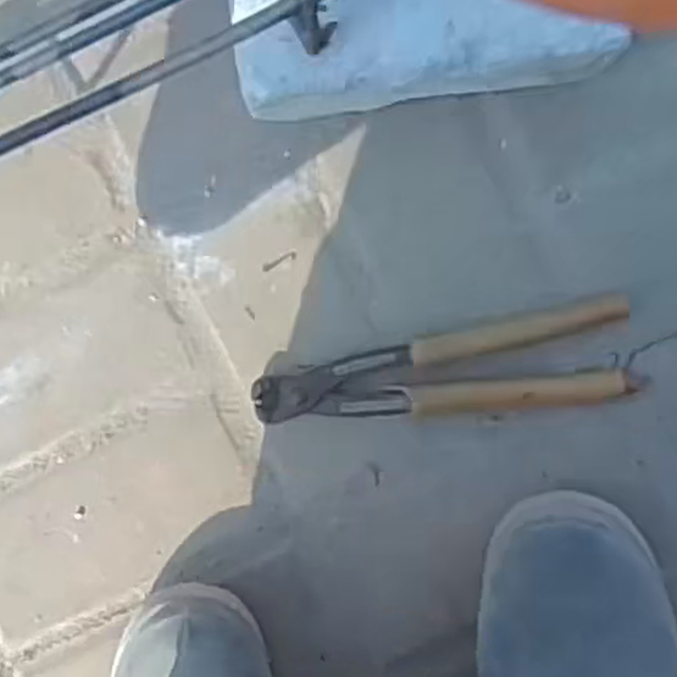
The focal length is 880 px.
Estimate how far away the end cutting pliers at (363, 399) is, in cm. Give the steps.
Opposite edges: (252, 404), (630, 314)
Physical span across the line of sight ≈ 23.0 cm
Span in the image = √((630 − 252)² + (404 − 314)²) = 389 px
Depth = focal length × physical span ÷ span in the image = 880 × 23.0 ÷ 389 = 52.0 cm
